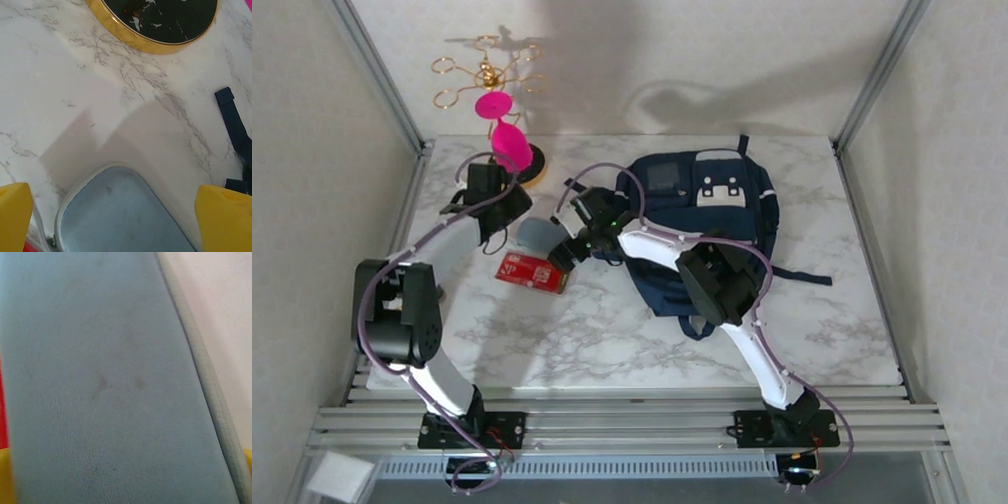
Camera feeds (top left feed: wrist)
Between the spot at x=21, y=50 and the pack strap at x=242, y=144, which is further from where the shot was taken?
That's the pack strap at x=242, y=144.
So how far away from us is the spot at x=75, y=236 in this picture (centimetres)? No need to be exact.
I'd estimate 14 centimetres.
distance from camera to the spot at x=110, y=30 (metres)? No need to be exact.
Maybe 0.21 metres.
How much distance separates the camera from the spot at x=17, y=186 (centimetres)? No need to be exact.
8 centimetres from the camera.
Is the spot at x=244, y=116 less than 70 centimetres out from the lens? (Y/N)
Y
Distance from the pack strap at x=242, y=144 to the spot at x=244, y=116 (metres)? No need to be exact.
Looks like 0.04 metres.
